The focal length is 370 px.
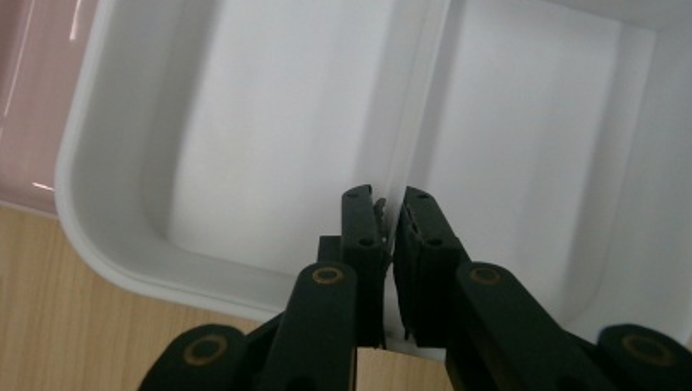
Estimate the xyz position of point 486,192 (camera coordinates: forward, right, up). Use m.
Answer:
(0.196, 0.074, 0.002)

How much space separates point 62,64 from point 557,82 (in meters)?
0.347

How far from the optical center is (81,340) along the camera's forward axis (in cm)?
29.1

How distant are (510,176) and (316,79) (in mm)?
114

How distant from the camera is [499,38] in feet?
0.642

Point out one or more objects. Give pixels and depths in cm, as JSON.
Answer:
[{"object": "tray", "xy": [241, 145], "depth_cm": 19.2}]

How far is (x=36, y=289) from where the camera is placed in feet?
0.976

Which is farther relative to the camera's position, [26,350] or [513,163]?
[26,350]

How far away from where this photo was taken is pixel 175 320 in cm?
28.3

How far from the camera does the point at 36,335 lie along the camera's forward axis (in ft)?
0.969

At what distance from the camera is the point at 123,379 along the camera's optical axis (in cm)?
28.5

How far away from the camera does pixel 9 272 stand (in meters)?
0.301

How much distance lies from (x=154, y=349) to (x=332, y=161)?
0.708 ft

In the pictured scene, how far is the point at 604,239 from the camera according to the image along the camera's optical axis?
19.5 centimetres

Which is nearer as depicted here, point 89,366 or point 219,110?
point 219,110

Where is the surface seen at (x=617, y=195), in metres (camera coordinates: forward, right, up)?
(0.195, 0.145, 0.000)

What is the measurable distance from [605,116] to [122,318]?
35.5cm

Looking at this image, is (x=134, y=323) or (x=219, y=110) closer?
(x=219, y=110)
